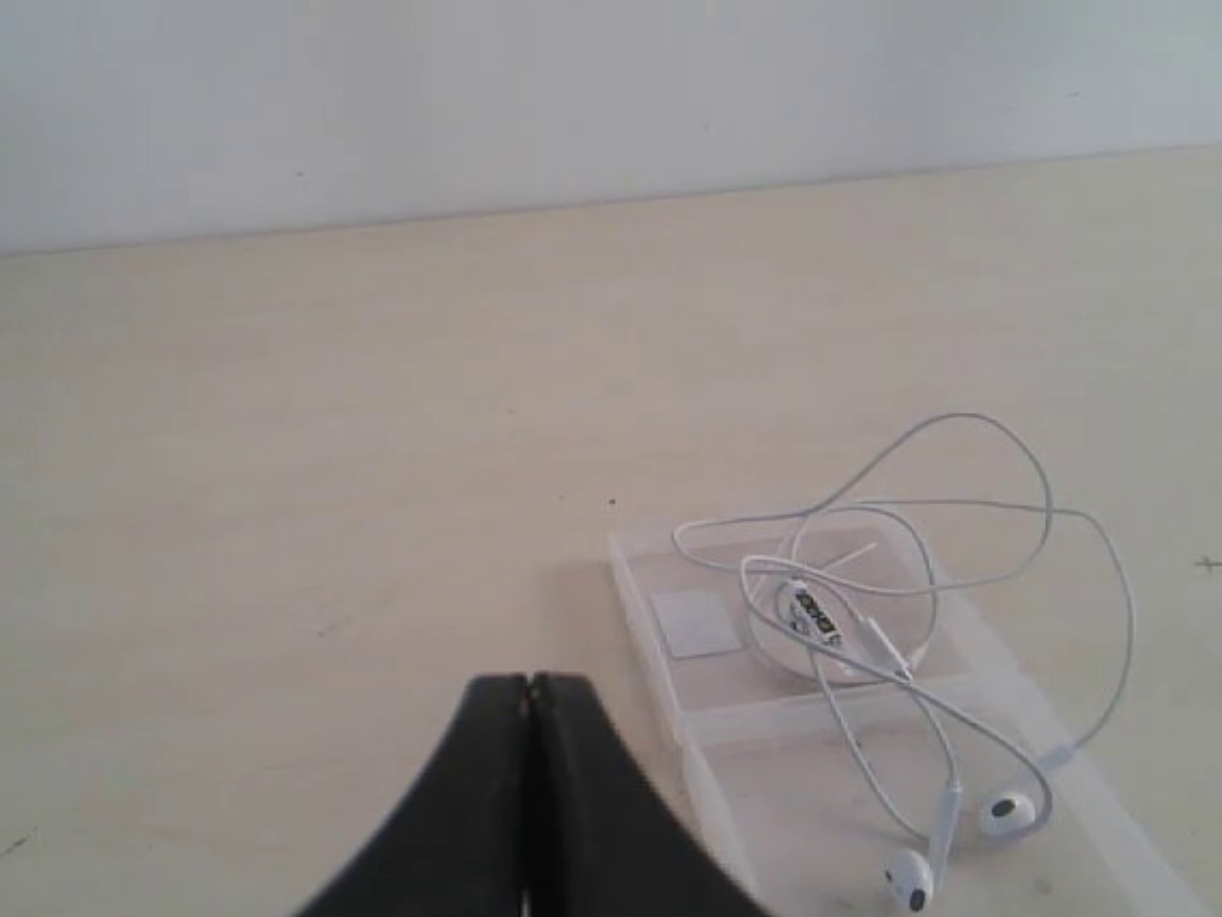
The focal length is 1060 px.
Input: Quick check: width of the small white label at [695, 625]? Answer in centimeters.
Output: Roughly 3 centimeters.
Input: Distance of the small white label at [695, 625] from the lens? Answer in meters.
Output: Roughly 0.39 meters.
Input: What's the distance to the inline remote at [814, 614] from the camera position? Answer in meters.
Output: Roughly 0.39 meters.
